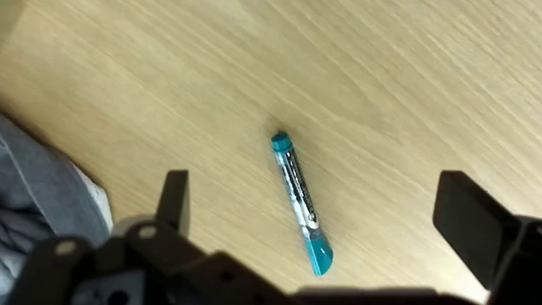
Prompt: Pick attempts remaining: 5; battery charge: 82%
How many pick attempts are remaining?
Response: There are 5 pick attempts remaining.

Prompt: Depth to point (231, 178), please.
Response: Looks like 0.382 m.

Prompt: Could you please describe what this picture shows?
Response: A teal-capped marker lies on a light wood-grain surface between the black jaws of a gripper, with grey fabric visible at the left edge.

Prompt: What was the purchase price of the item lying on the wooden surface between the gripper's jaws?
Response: The photo does not show what the item cost, so I cannot tell.

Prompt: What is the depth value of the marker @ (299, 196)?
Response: 0.376 m, roughly.

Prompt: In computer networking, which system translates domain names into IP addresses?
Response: The Domain Name System (DNS)

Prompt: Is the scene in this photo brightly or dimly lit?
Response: Brightly lit

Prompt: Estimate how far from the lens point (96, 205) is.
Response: Its depth is about 0.376 m.

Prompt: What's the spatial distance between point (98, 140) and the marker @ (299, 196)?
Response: Roughly 0.172 m.

